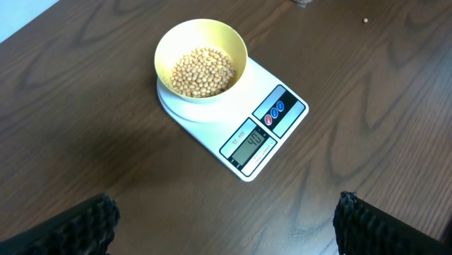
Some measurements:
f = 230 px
1. how far the bowl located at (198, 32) from gripper fingers
~0.287 m
2. How far in front of the end effector tip, along its axis, is the white scale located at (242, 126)?
~0.226 m
3. Along the gripper's pointing direction, how far is the fingertip plane from the display?
~0.209 m
4. Which side of the fingers is the display on, and how far over?
0.032 m to the right
5. Does the white scale lie left or right of the jaws?
Right
